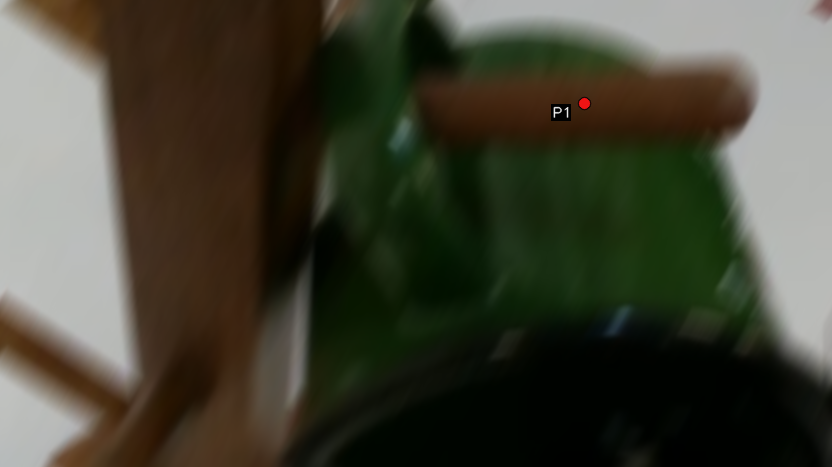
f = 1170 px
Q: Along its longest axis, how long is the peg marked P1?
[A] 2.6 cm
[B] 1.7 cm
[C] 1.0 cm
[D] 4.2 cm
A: [D] 4.2 cm
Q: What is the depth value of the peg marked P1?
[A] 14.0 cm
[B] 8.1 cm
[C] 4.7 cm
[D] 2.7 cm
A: [A] 14.0 cm
